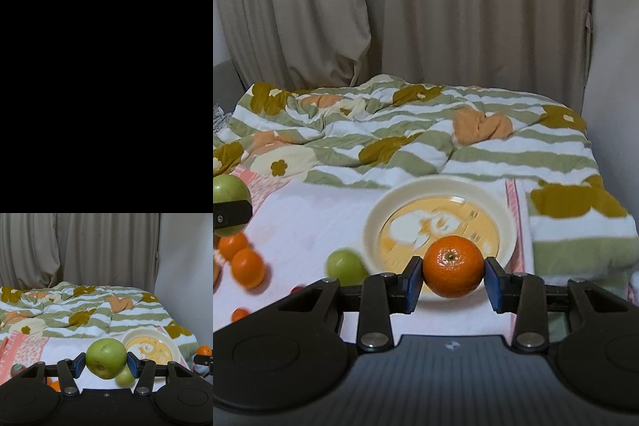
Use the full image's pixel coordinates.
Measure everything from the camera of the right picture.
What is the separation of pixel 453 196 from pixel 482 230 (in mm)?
76

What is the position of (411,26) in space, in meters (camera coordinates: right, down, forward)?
(-0.097, -0.962, 1.143)

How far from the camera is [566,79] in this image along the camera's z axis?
1.144 m

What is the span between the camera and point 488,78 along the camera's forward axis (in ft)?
4.203

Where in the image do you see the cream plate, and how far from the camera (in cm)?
[377,216], 37.6 cm

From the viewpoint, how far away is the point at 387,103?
1115 millimetres

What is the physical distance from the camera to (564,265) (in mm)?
465

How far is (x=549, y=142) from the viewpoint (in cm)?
80.6

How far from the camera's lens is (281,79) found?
53.35 inches

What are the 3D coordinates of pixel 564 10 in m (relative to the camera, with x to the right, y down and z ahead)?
(0.650, -0.988, 0.882)

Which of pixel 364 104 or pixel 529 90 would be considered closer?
pixel 364 104

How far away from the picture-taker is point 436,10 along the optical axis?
1053 mm

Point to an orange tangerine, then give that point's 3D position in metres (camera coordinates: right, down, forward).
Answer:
[453,267], at (0.013, 0.027, 0.130)

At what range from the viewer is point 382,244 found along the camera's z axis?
36.2 cm

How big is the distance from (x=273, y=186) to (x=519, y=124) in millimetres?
812

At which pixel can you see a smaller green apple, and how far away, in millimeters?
(345, 265), 296 millimeters

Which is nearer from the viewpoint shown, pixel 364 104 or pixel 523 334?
pixel 523 334

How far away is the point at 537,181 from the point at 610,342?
660 millimetres

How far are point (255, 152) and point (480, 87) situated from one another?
3.538ft

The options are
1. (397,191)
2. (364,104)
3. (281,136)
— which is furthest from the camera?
(364,104)
